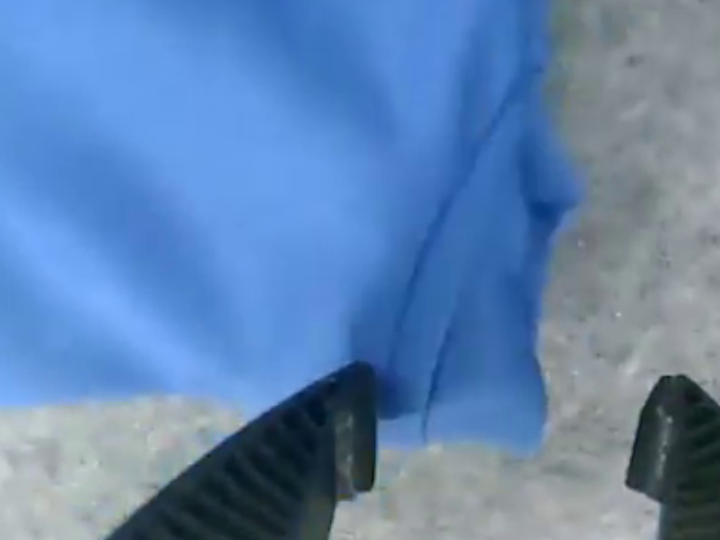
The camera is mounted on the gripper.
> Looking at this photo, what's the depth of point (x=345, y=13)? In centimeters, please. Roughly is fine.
12 centimeters
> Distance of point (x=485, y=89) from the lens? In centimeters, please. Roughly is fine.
12 centimeters
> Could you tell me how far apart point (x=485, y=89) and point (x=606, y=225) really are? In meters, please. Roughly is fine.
0.04 meters
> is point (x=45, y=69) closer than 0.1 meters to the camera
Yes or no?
no
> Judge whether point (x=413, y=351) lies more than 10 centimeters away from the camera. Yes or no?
yes
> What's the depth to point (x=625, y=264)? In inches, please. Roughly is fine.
6 inches
